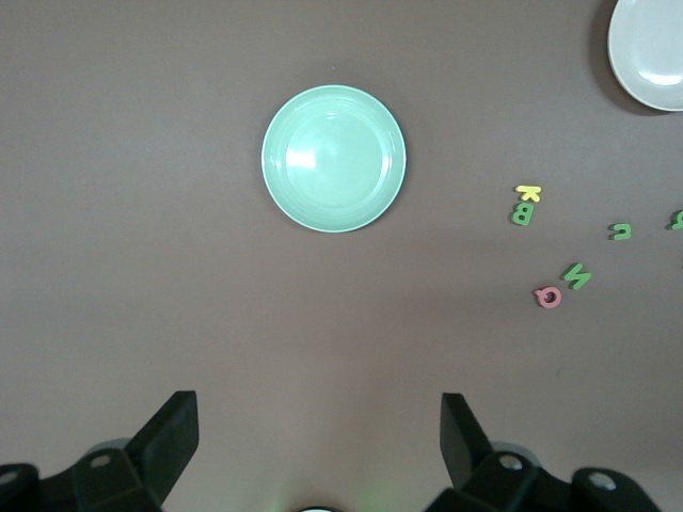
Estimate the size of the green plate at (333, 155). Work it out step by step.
Physical size ≈ 19.8 cm
Opposite edges: (333, 85), (333, 232)
Size in pixels = 232 - 85 = 147 px
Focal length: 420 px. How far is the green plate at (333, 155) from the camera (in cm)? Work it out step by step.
Depth = focal length · physical size / size in pixels = 420 · 19.8 / 147 = 56.6 cm
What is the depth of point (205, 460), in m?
0.685
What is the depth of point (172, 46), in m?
0.571
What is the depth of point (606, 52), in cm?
56.1
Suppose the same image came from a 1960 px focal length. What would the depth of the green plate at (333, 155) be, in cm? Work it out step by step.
Depth = focal length · physical size / size in pixels = 1960 · 19.8 / 147 = 264.0 cm
